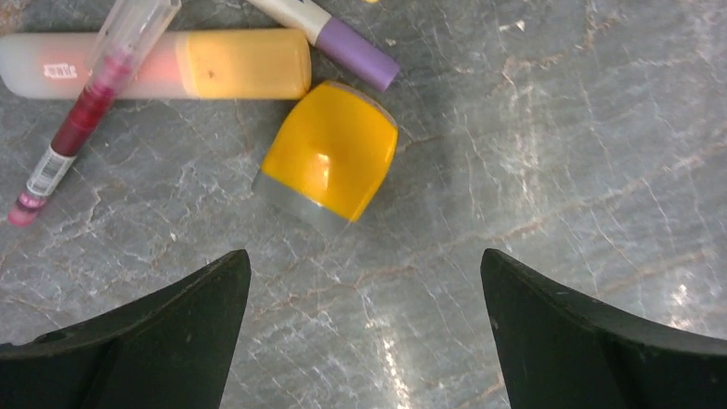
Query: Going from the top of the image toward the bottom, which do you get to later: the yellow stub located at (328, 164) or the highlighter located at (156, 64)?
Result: the yellow stub
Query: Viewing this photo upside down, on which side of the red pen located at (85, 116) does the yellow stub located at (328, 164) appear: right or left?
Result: left
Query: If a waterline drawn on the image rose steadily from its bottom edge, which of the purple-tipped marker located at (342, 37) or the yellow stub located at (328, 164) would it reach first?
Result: the yellow stub
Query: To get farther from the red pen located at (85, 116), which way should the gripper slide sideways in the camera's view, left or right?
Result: right
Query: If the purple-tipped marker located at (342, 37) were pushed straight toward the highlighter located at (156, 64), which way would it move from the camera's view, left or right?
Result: left
